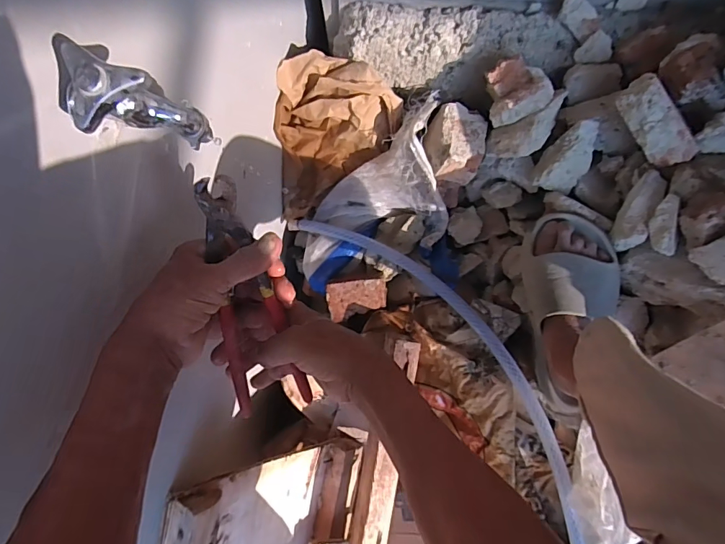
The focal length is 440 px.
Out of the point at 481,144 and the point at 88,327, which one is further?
the point at 481,144

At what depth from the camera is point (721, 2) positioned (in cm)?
58.2

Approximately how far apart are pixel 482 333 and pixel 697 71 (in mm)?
397

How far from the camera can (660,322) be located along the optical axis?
23.47 inches

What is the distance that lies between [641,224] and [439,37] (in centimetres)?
36.2

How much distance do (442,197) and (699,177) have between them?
1.045 feet

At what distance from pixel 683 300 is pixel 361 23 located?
0.551m

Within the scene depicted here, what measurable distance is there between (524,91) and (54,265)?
21.50 inches

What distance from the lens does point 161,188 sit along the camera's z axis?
40.2 centimetres

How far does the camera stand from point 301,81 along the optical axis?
0.638 meters

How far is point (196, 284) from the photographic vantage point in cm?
32.4

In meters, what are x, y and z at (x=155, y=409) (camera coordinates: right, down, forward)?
(-0.143, 0.095, 0.302)

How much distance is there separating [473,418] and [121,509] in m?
0.485

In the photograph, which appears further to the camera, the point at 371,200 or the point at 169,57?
the point at 371,200

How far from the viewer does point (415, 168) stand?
0.648 metres

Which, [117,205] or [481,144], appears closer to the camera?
[117,205]

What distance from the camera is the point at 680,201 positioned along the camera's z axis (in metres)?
0.523

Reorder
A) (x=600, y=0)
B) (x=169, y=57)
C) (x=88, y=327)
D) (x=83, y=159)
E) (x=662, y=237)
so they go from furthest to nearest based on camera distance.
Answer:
(x=600, y=0) → (x=662, y=237) → (x=169, y=57) → (x=88, y=327) → (x=83, y=159)

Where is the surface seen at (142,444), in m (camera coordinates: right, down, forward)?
(-0.145, 0.114, 0.289)

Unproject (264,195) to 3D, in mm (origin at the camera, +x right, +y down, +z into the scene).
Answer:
(-148, -115, 659)

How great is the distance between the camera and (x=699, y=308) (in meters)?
0.525

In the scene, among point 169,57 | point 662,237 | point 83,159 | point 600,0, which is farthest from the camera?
point 600,0

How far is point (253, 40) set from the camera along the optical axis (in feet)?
1.739
